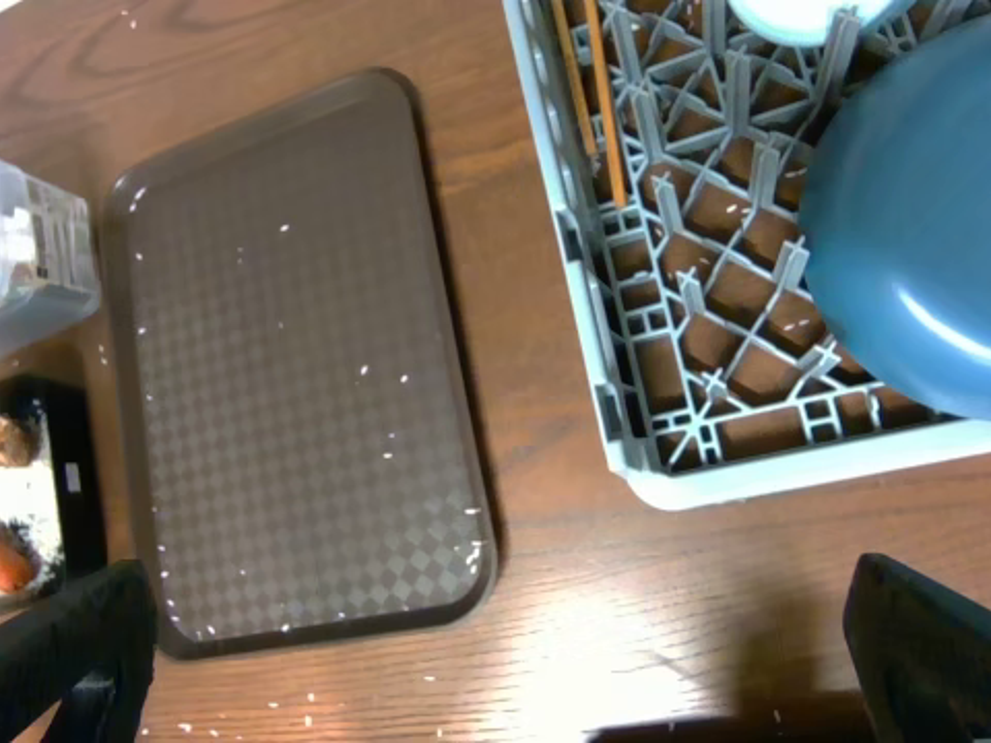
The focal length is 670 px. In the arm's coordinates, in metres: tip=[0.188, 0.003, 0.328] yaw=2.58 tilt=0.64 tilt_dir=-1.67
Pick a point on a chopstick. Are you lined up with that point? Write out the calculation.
Chopstick: pixel (605, 91)
Spot straight below the gripper: (677, 497)
Error right in the image ≈ -0.036 m
Error up in the image ≈ 0.255 m
Image right, in the arm's axes = (cos(yaw), sin(yaw)) = (cos(2.58), sin(2.58)) = (-0.846, 0.533)
Image up, in the arm's axes = (-sin(yaw), cos(yaw)) = (-0.533, -0.846)
Move = error right · image right + error up · image up = -0.036 · (-0.846, 0.533) + 0.255 · (-0.533, -0.846) = (-0.105, -0.235) m
Target = tip + move = (0.188, 0.003) + (-0.105, -0.235) = (0.083, -0.232) m
Distance to move = √((-0.105)² + (-0.235)²) = 0.257 m
Lined up (within 0.02 m)? 0.257 ≥ 0.02, so no
